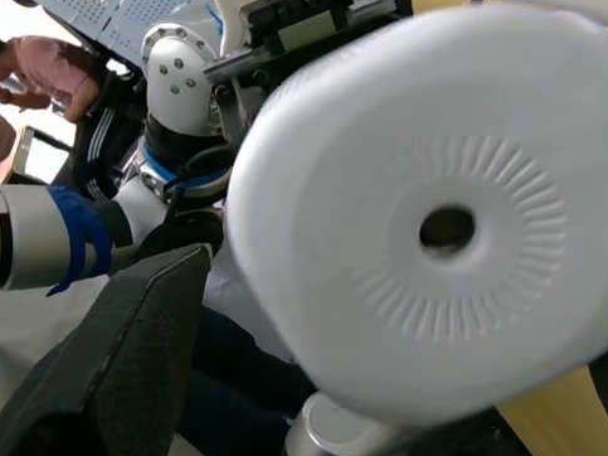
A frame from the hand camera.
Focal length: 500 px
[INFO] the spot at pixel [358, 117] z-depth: 6.3 cm
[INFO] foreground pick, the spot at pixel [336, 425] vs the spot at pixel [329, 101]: The spot at pixel [329, 101]
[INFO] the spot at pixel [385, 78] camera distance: 6.2 cm
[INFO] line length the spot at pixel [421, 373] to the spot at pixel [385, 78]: 4.3 cm
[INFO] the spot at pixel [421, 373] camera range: 7.3 cm
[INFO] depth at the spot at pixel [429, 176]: 6.7 cm
